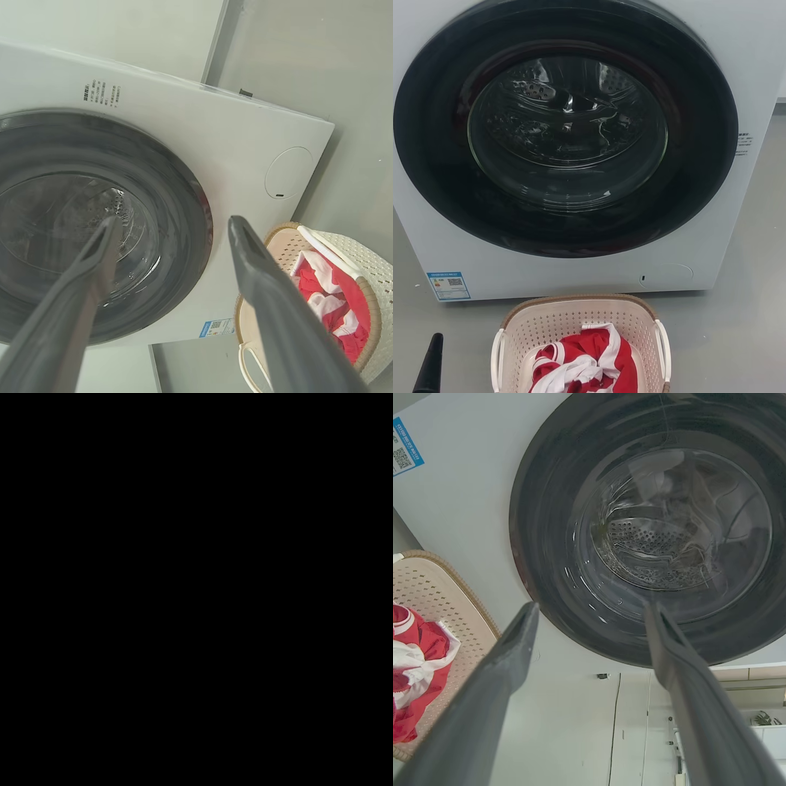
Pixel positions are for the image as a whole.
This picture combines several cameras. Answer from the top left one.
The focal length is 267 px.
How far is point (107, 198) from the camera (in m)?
0.492
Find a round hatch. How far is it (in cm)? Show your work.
Position in the image: (288, 173)
Opposite edges: (275, 199), (303, 147)
Span in the image = √((303 - 275)² + (199 - 147)²) = 59 px
True span ≈ 10.9 cm
Depth = focal length × true span / span in the image = 267 × 10.9 / 59 = 49.3 cm
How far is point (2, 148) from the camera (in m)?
0.337
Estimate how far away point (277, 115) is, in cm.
45.4
